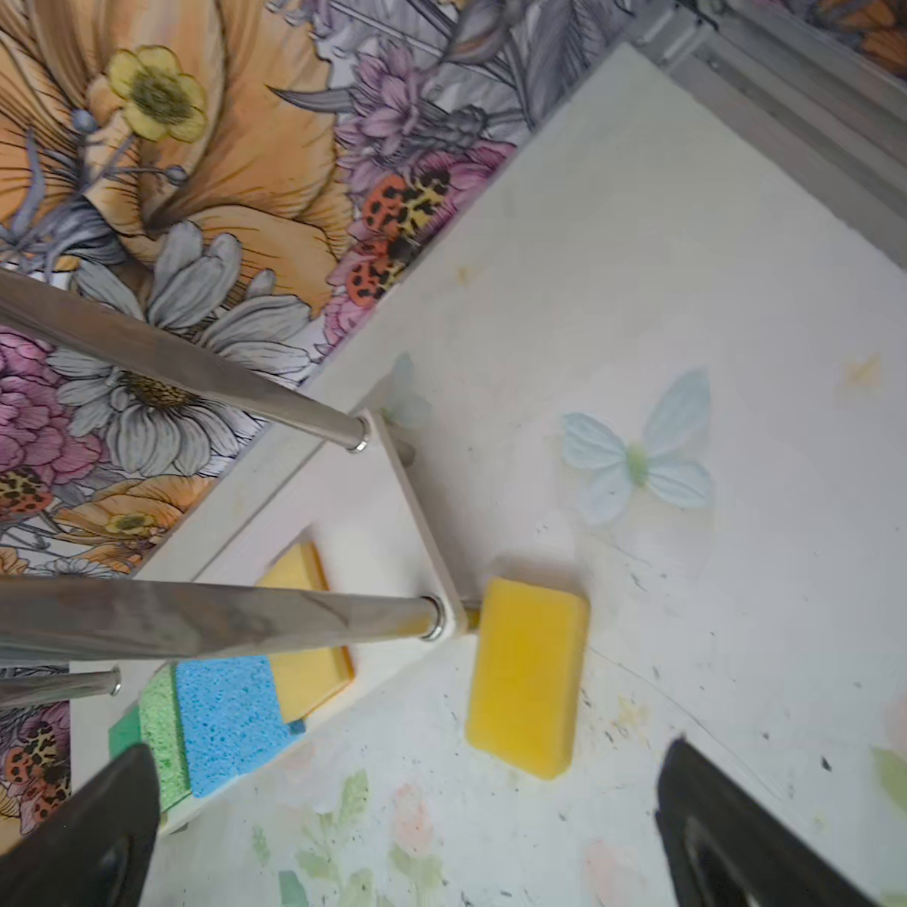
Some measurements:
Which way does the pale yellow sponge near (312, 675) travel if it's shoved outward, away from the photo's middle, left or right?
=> left
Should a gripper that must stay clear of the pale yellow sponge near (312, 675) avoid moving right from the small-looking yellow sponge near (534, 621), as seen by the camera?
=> no
